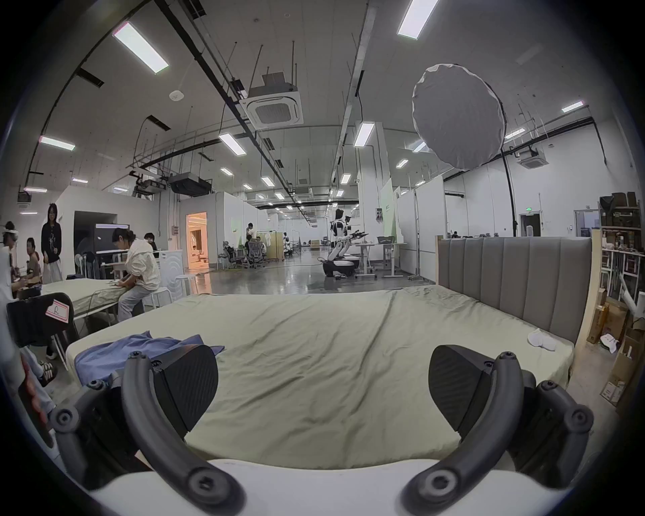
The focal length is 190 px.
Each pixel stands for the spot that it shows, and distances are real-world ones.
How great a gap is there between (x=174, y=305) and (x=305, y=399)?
1.16m

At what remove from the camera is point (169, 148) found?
5264 millimetres

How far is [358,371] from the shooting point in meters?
0.46

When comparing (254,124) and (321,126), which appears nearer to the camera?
(254,124)

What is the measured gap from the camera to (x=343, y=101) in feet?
15.40

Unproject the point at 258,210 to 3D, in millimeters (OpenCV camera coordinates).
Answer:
(-2913, -2179, 8262)

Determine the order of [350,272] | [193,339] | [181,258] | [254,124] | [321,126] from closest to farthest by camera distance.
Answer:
[193,339] < [181,258] < [254,124] < [350,272] < [321,126]

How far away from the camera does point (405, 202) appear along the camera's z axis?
3.84 m

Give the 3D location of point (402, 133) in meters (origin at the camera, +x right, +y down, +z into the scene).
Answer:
(3.347, -5.172, 6.397)

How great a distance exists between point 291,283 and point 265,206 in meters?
5.34

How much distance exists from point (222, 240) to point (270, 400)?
763.1 centimetres

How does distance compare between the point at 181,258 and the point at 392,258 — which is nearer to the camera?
the point at 181,258

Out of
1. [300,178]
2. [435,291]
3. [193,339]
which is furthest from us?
[300,178]

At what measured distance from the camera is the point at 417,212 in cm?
339.8

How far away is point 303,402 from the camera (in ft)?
1.14

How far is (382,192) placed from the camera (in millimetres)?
4597

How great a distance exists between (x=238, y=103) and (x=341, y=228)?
136.29 inches

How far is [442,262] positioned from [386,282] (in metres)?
2.46

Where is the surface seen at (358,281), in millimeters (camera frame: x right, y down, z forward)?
(751, 479, 3893)

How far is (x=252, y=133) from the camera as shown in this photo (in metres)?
4.27

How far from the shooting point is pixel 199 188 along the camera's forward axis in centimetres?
622.6

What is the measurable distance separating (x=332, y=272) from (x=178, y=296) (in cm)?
316.5

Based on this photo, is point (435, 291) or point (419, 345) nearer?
point (419, 345)
